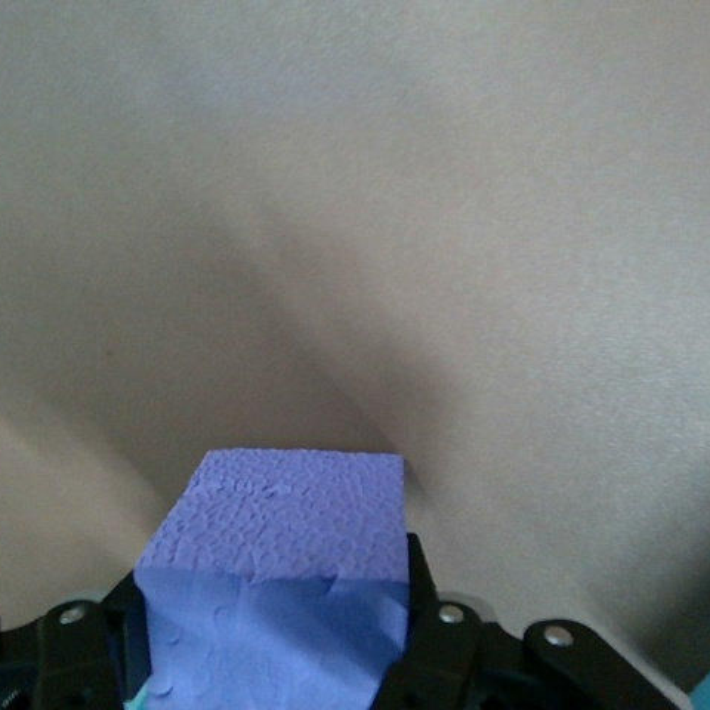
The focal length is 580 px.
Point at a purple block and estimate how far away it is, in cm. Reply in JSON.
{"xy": [272, 580], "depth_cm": 11.3}
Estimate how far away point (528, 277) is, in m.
0.150
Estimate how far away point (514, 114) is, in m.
0.141
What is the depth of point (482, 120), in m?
0.142
